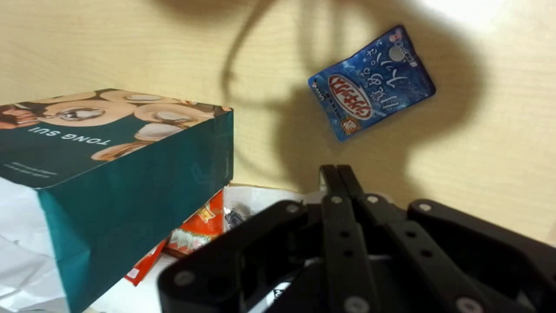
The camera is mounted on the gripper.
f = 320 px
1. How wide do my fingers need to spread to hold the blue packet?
0.083 meters.
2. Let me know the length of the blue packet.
0.119 meters.
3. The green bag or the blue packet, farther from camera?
The blue packet.
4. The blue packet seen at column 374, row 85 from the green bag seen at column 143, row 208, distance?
0.273 meters.
